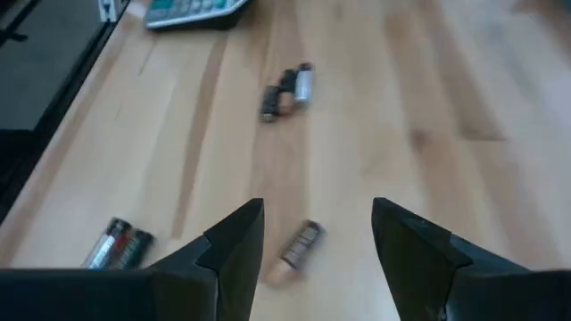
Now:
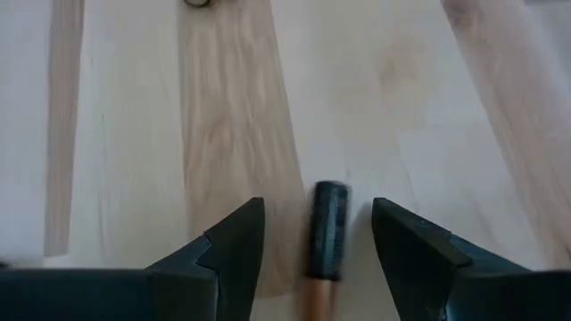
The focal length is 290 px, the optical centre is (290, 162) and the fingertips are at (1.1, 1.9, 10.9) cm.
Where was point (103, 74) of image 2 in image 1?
[213, 151]
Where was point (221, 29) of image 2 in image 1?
[278, 135]
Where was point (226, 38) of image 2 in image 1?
[280, 140]
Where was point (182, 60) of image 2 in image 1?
[254, 149]
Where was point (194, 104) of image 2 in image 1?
[256, 173]
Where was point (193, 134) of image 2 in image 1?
[253, 189]
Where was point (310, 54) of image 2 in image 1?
[325, 155]
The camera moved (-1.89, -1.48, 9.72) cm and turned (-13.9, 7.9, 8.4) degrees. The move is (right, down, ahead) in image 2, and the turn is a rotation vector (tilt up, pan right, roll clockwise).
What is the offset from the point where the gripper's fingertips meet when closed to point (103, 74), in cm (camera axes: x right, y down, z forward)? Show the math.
Match in image 1: (213, 151)
Lens distortion: small
With the camera's turn undone = (213, 151) rotated by (13.9, -7.9, -8.4) degrees = (158, 92)
Parallax in x = 158 - 103 = 55 px
Pixels from centre = 158 - 290 = -132 px
Depth = (focal length * move right - pixels from centre * move ahead) / parallax = (290 * (-1.89) - (-132) * 9.72) / 55 = (-548.1 - (-1283.04)) / 55 = 734.94 / 55 = 13.4 cm
Right of the camera = (x - centre x) * depth / focal length = (103 - 290) * 13.4 / 290 = -8.6 cm
Down from the camera = (y - centre y) * depth / focal length = (74 - 162) * 13.4 / 290 = -4.1 cm
Offset = (right, down, depth) - fingertips = (-8.6, -4.1, 13.4) - (1.1, 1.9, 10.9) = (-9.7, -6.0, 2.5) cm
Is that point where the fingertips would close? no
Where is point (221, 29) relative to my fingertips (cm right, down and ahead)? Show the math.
Match in image 1: (278, 135)
Lens distortion: small
With the camera's turn undone = (278, 135) rotated by (13.9, -7.9, -8.4) degrees = (226, 65)
Parallax in y = 65 - 29 = 36 px
Pixels from centre = 65 - 162 = -97 px
Depth = (focal length * move down - pixels from centre * move ahead) / parallax = (290 * (-1.48) - (-97) * 9.72) / 36 = (-429.2 - (-942.84)) / 36 = 513.64 / 36 = 14.3 cm
Right of the camera = (x - centre x) * depth / focal length = (221 - 290) * 14.3 / 290 = -3.4 cm
Down from the camera = (y - centre y) * depth / focal length = (29 - 162) * 14.3 / 290 = -6.6 cm
Offset = (right, down, depth) - fingertips = (-3.4, -6.6, 14.3) - (1.1, 1.9, 10.9) = (-4.5, -8.5, 3.4) cm
Is that point where the fingertips would close? no
